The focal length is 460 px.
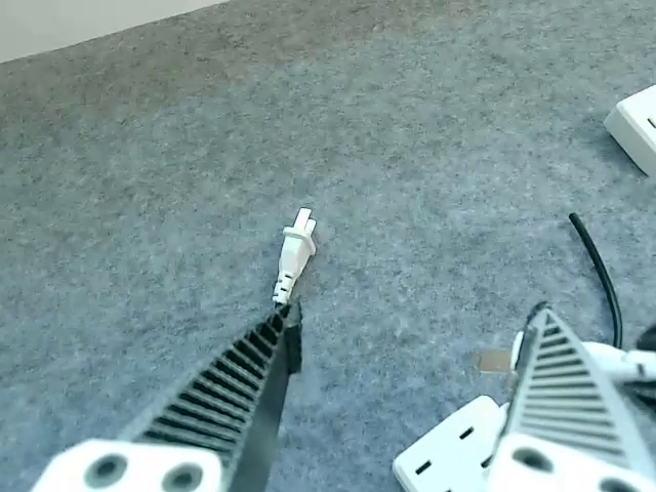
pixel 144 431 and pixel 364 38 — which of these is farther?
pixel 364 38

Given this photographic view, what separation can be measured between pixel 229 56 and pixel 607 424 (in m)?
0.297

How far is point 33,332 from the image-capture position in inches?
9.64

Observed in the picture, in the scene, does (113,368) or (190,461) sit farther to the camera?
(113,368)

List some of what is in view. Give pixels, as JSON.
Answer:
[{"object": "small white two-prong plug", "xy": [295, 249]}]

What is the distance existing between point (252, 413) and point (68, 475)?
3.2 cm

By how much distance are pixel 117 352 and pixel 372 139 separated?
0.569 feet

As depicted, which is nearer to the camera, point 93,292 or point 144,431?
point 144,431

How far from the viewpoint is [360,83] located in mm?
275

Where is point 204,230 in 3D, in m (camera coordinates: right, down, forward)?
(-0.068, -0.010, 0.253)

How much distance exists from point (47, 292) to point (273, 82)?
17.8cm

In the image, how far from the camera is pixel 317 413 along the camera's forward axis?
0.663ft

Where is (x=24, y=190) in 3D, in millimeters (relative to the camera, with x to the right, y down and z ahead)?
(-189, -36, 289)

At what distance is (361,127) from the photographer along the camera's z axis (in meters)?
0.262

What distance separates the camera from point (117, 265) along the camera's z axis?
253 mm

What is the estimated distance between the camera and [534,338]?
0.108 meters

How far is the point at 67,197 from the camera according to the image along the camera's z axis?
0.280 m

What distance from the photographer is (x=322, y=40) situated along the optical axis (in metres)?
0.295
